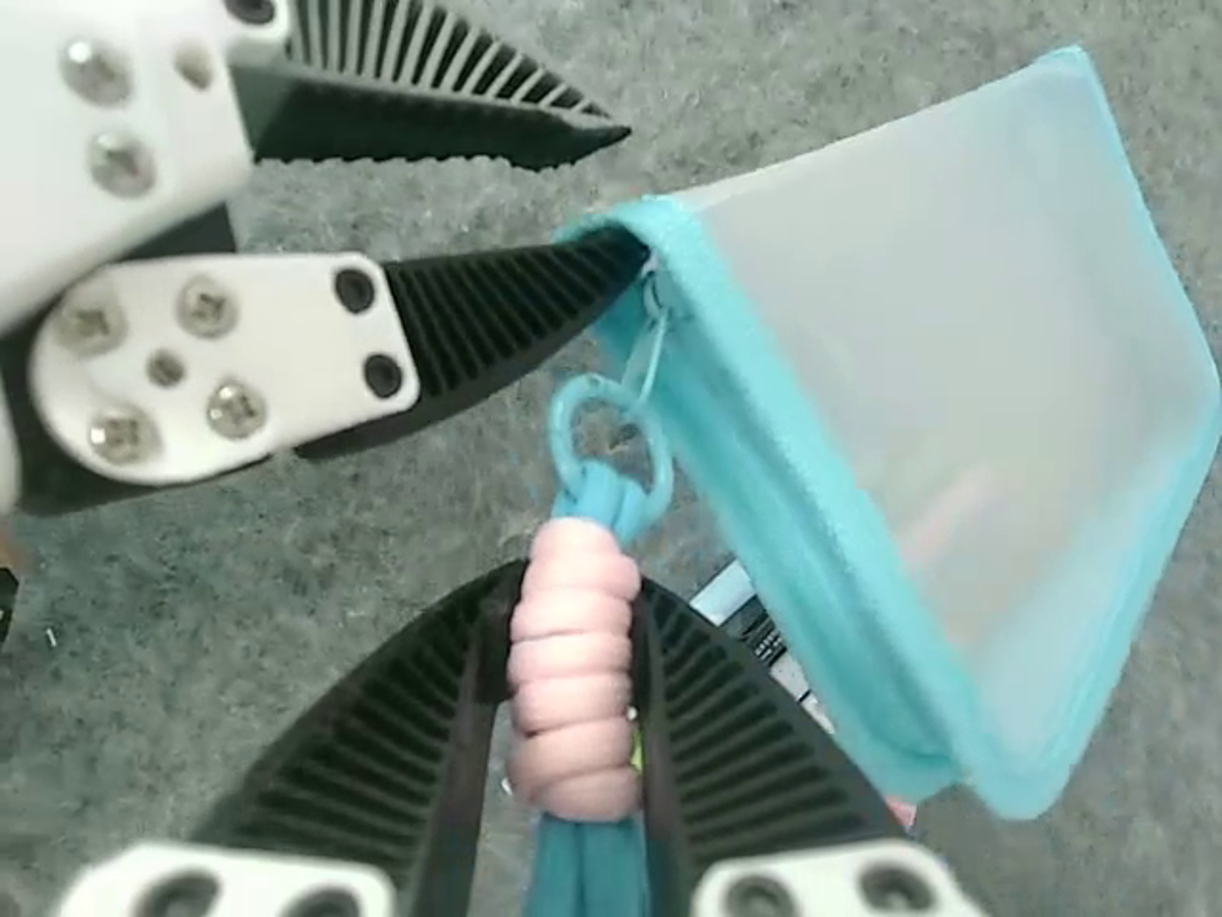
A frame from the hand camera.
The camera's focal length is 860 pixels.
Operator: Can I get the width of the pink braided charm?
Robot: approximately 0.016 metres
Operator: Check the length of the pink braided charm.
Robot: approximately 0.039 metres
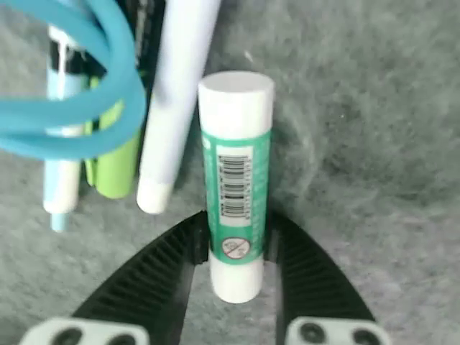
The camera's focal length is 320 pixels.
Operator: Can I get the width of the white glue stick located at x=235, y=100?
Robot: approximately 0.019 metres
